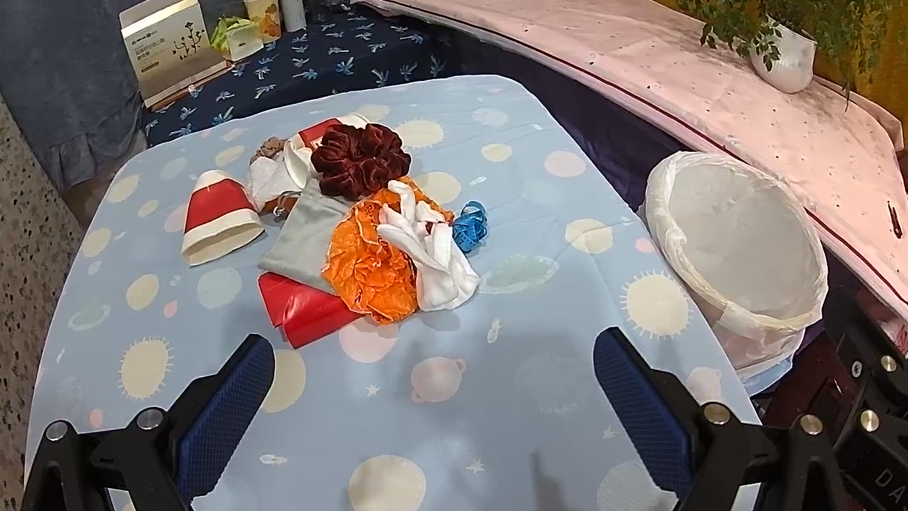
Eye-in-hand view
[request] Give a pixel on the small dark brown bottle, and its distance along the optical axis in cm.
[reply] I can't answer that: there isn't a small dark brown bottle in the photo.
[request] Tell me the distance from the camera to the dark red scrunchie. [cm]
[reply] Approx. 32.6 cm
[request] How much distance separates the camera from the card box at (171, 43)? [cm]
[reply] Approx. 73.0 cm
